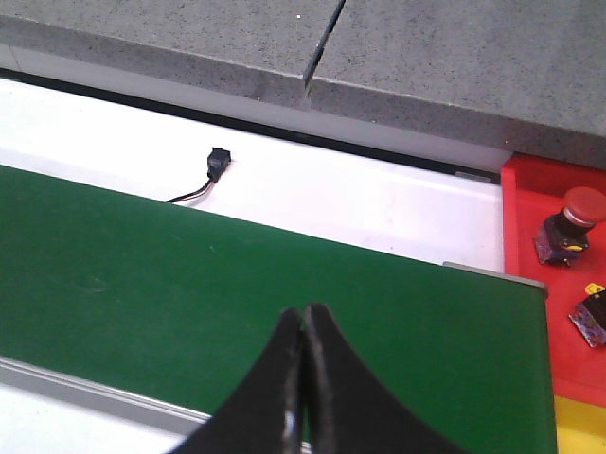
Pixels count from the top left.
Q: need to line up on the yellow tray at [579, 427], how much each way
A: 20.4 centimeters right; 19.8 centimeters down
Q: whats the distance to the red button from the gripper fingers
A: ~35.8 centimeters
Q: How far off are the gripper fingertips from the red tray at [554, 274]?
A: ~39.6 centimeters
Q: how far in front of the tool tip is the yellow tray at [579, 427], along the approach
A: ~17.5 centimeters
